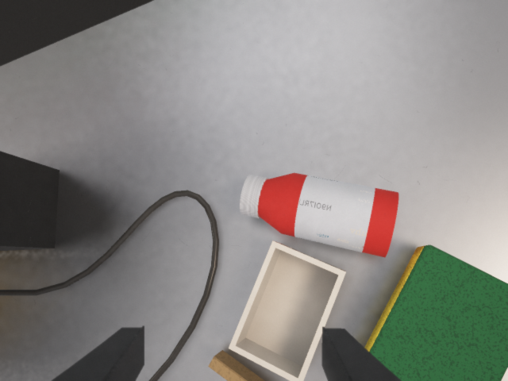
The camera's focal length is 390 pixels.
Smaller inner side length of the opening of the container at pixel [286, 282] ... 0.045 m
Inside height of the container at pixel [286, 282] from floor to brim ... 0.029 m
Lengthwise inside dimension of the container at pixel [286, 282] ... 0.070 m
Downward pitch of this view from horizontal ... 74°
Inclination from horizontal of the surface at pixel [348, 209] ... 3°
